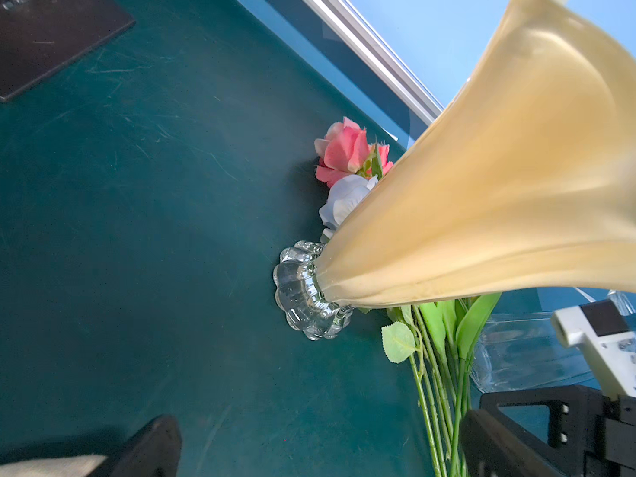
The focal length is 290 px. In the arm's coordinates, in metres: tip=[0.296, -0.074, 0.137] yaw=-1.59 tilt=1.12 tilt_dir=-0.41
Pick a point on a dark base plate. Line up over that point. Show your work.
Dark base plate: at (3, 47)
Spot straight below the gripper: (197, 416)
Error right in the image ≈ -0.161 m
Error up in the image ≈ 0.188 m
Image right, in the arm's axes = (cos(yaw), sin(yaw)) = (cos(-1.59), sin(-1.59)) = (-0.019, -1.000)
Image up, in the arm's axes = (-sin(yaw), cos(yaw)) = (1.000, -0.019)
Move = error right × image right + error up × image up = -0.161 × (-0.019, -1.000) + 0.188 × (1.000, -0.019) = (0.191, 0.157) m
Target = tip + move = (0.296, -0.074) + (0.191, 0.157) = (0.487, 0.083) m
Length of the move = √(0.191² + 0.157²) = 0.247 m
Lined up to begin with (within 0.02 m)? 0.247 ≥ 0.02, so no
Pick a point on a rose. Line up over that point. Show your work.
Rose: at (351, 188)
Spot straight below the gripper: (197, 416)
Error right in the image ≈ 0.093 m
Error up in the image ≈ 0.184 m
Image right, in the arm's axes = (cos(yaw), sin(yaw)) = (cos(-1.59), sin(-1.59)) = (-0.019, -1.000)
Image up, in the arm's axes = (-sin(yaw), cos(yaw)) = (1.000, -0.019)
Move = error right × image right + error up × image up = 0.093 × (-0.019, -1.000) + 0.184 × (1.000, -0.019) = (0.182, -0.096) m
Target = tip + move = (0.296, -0.074) + (0.182, -0.096) = (0.478, -0.170) m
Length of the move = √(0.182² + (-0.096)²) = 0.206 m
Lined up to begin with (within 0.02 m)? 0.206 ≥ 0.02, so no
